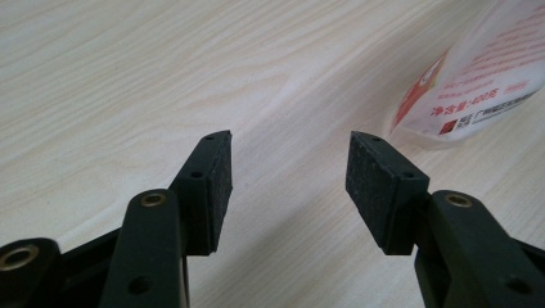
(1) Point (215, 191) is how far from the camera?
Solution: 8.4 cm
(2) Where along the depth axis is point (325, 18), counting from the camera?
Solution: 21.1 cm
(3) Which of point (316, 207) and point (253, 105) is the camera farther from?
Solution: Point (253, 105)
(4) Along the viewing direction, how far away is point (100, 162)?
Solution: 16.0 cm
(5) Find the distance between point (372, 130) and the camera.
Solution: 17.0 cm
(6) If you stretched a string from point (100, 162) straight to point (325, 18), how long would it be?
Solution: 18.4 cm
